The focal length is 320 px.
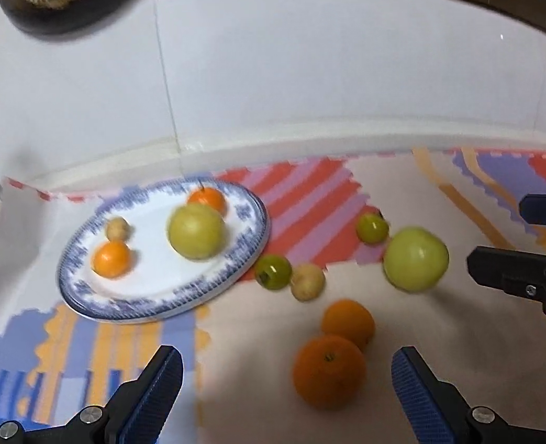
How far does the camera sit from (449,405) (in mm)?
66

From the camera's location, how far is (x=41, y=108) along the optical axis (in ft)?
1.074

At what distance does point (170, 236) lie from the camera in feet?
0.853

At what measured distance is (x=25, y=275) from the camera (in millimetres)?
300

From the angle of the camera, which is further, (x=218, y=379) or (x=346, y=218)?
(x=346, y=218)

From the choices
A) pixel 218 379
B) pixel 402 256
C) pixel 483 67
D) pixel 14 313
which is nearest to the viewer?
pixel 218 379

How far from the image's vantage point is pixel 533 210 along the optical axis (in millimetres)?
147

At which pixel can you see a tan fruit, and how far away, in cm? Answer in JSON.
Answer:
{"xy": [307, 282], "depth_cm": 22.2}

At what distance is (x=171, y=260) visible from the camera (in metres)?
0.281

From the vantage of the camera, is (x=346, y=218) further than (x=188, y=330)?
Yes

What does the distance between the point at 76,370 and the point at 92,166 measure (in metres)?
0.289

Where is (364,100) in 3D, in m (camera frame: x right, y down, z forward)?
(0.117, -0.162, 0.390)

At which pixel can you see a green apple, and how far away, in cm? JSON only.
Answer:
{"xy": [195, 230], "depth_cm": 25.6}

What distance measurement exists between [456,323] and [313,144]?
0.278 metres

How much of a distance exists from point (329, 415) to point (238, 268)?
0.426ft

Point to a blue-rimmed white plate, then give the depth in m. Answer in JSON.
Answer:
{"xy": [233, 270], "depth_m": 0.247}

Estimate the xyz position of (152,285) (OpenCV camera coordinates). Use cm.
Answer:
(-10.3, 5.1, 25.5)

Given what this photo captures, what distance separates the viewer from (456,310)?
208mm

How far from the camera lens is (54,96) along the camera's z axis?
32.4 cm

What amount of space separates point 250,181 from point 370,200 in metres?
0.144
